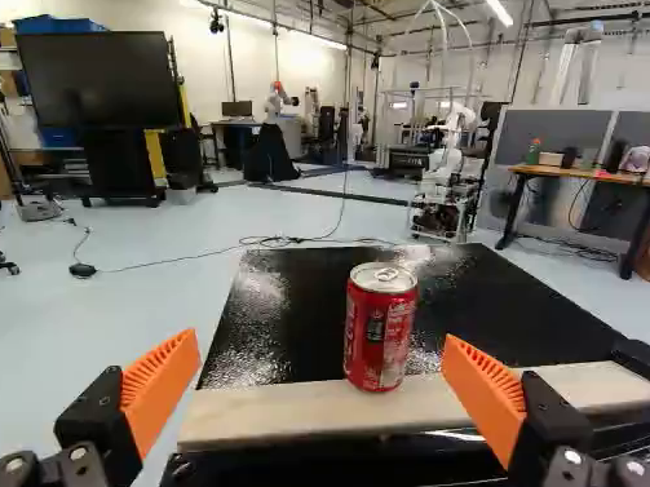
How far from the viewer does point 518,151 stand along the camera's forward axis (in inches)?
122.38

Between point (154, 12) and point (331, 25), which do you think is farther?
point (331, 25)

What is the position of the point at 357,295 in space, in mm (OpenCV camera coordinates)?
(25, 40, 237)

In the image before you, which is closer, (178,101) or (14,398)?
(14,398)

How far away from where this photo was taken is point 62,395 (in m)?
1.16

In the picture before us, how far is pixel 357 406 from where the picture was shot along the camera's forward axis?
249 millimetres

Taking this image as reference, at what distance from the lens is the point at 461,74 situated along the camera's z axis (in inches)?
288.56

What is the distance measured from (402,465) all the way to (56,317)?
2.14 m

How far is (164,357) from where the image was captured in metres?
0.14

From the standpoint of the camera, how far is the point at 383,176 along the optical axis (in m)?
6.54

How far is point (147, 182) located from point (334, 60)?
21.232 ft

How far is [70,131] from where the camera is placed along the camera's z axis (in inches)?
166.43

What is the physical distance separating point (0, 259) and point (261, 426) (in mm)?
3196

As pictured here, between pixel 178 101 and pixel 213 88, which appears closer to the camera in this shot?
pixel 178 101

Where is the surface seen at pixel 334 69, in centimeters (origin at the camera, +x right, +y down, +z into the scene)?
(24.6, -451.0, 846.5)

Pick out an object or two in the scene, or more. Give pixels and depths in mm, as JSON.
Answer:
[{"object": "red can", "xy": [383, 333], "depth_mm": 234}, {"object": "pale strip", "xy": [274, 416], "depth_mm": 239}]

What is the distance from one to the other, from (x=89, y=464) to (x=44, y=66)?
4.47m

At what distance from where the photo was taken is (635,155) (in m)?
2.53
